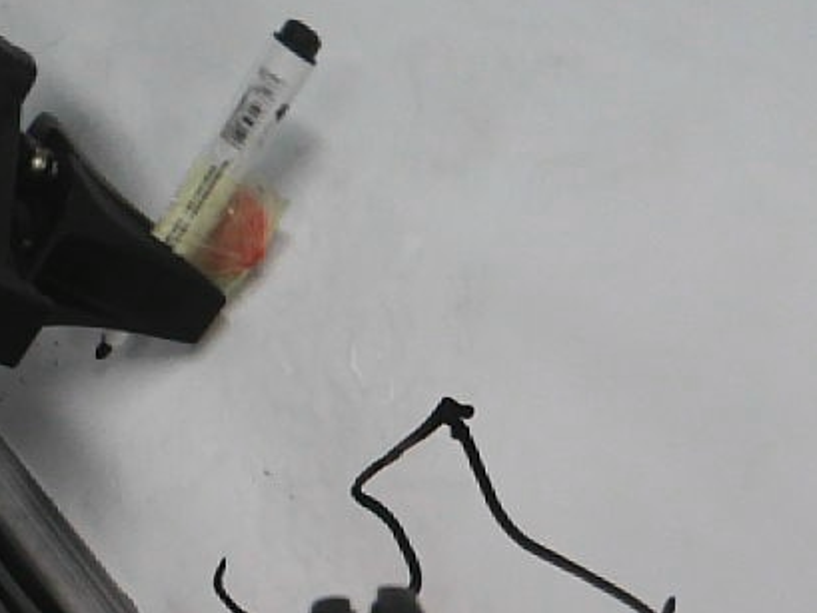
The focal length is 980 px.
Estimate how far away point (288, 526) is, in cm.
31.3
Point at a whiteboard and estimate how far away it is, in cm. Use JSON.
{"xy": [652, 204], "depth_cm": 28.6}
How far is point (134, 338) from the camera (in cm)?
35.3
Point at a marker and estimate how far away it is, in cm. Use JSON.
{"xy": [216, 174], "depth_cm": 32.3}
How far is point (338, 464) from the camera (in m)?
0.311
